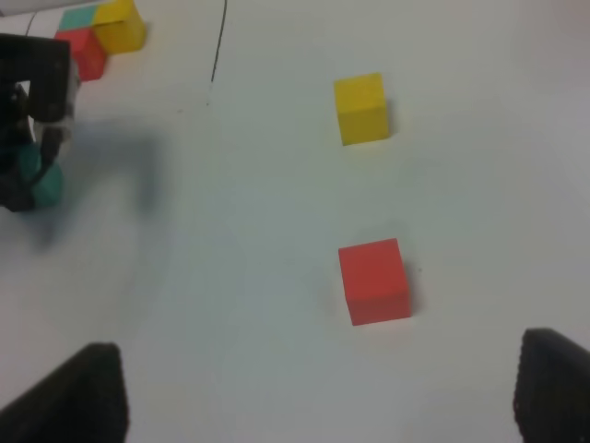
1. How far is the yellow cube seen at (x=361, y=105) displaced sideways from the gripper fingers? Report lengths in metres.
right: 0.061m
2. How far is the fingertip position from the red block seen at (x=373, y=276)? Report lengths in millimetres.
251mm
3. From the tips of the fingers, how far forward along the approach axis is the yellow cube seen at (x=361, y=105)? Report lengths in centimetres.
35.6cm
